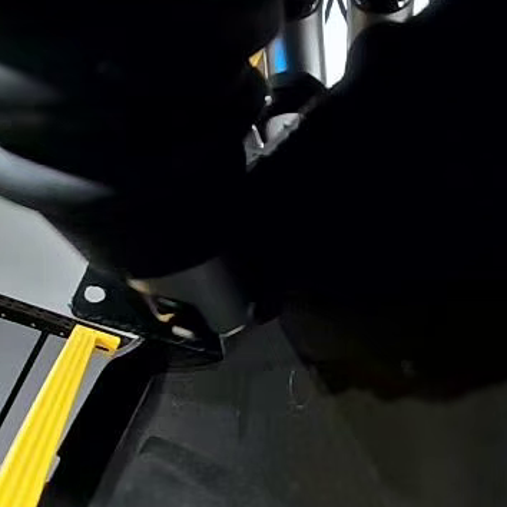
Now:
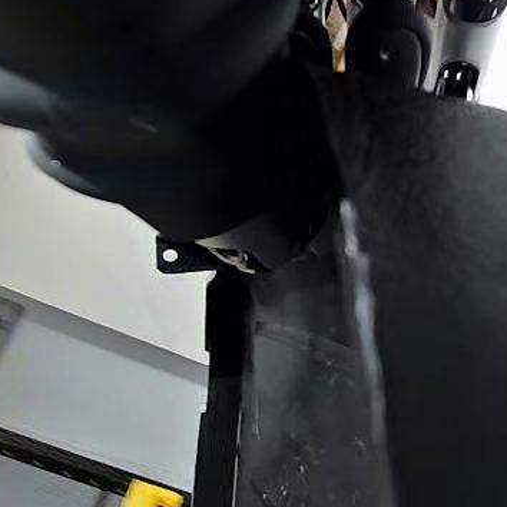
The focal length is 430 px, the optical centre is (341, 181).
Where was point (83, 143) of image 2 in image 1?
on the gripper
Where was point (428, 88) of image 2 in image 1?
out of view
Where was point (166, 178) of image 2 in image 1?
on the gripper
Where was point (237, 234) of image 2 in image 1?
on the gripper
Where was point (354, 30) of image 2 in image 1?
on the gripper
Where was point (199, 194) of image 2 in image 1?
on the gripper
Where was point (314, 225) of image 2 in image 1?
on the gripper
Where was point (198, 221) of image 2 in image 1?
on the gripper
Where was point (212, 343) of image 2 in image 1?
on the gripper
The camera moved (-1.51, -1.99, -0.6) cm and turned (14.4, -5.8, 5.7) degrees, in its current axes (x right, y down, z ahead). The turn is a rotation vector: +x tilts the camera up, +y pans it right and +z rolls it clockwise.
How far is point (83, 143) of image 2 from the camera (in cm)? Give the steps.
Same point in image 1: it moves with the camera, so can't triangulate
Estimated depth ≈ 6.1 cm
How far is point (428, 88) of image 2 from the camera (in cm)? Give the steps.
Same point in image 1: out of view, so can't triangulate
Estimated depth ≈ 12.1 cm
